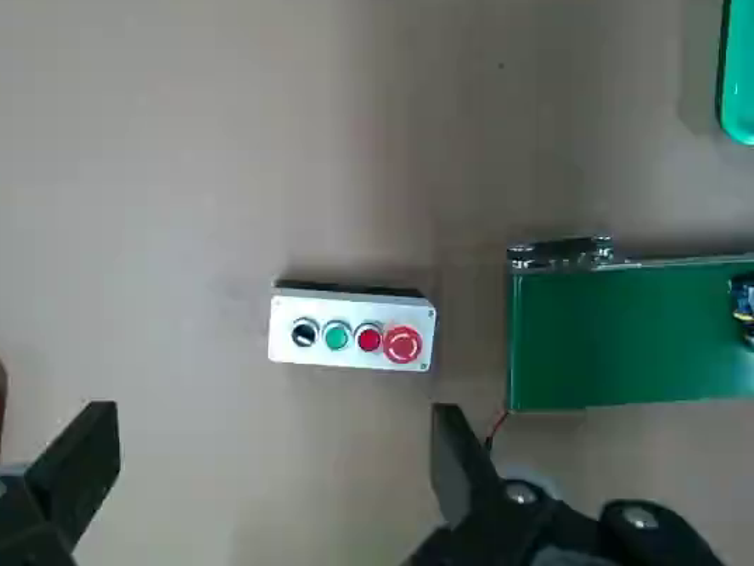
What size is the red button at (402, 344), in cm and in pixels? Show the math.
Real size ≈ 3.6 cm
Edges: (402, 326), (402, 363)
Size in pixels = 363 - 326 = 37 px
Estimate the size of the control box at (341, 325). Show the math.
Real size ≈ 16.9 cm
Edges: (269, 321), (433, 332)
Size in pixels = sqrt((433 - 269)^2 + (332 - 321)^2) = 164 px
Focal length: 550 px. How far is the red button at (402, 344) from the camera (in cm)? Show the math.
Depth = focal length * real size / size in pixels = 550 * 3.6 / 37 = 53.5 cm
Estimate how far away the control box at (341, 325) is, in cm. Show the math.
Depth = focal length * real size / size in pixels = 550 * 16.9 / 164 = 56.7 cm
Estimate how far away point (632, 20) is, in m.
0.580
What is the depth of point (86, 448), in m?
0.122
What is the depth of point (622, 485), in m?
0.670
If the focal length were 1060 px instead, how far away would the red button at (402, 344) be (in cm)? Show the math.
Depth = focal length * real size / size in pixels = 1060 * 3.6 / 37 = 103.1 cm
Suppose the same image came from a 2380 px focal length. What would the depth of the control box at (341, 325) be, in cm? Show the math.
Depth = focal length * real size / size in pixels = 2380 * 16.9 / 164 = 245.3 cm
